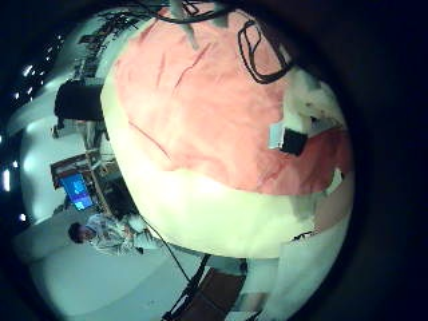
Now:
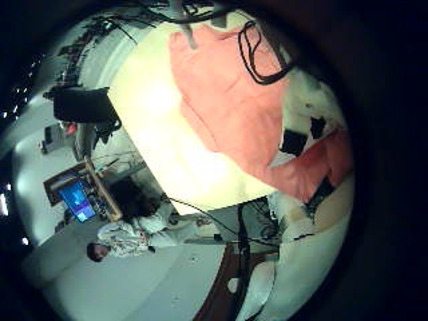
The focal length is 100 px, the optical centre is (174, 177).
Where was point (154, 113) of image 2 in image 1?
[126, 128]
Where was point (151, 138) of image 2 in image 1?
[125, 155]
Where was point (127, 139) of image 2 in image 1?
hidden
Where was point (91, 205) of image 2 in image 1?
[90, 196]
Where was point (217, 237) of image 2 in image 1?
hidden
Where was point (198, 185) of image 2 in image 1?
[165, 219]
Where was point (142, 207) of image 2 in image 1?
hidden
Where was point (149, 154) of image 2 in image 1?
[124, 171]
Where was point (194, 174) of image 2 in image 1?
[160, 208]
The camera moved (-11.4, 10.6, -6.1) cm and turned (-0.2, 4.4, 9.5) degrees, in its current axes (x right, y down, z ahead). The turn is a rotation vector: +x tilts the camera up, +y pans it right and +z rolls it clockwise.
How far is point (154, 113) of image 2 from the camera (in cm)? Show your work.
Same point in image 1: (126, 128)
Lens distortion: too large to triangulate
Depth by eye ≈ 31.0 cm
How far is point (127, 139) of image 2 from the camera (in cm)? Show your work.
Same point in image 1: hidden, so can't triangulate
Depth by eye ≈ 159.7 cm
